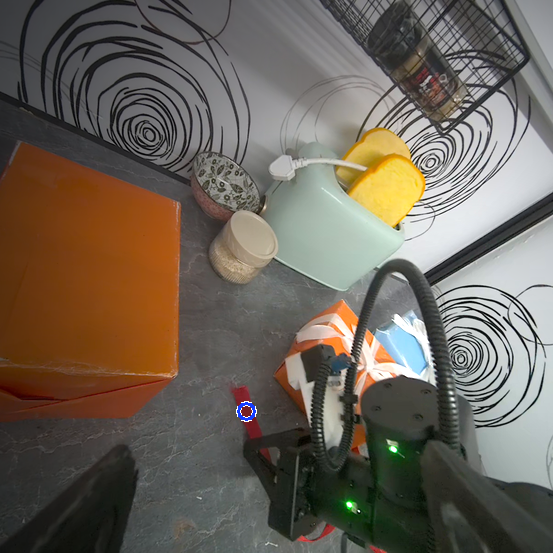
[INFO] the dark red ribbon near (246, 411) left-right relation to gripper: Left
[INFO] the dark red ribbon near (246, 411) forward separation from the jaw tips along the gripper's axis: 8.0 inches
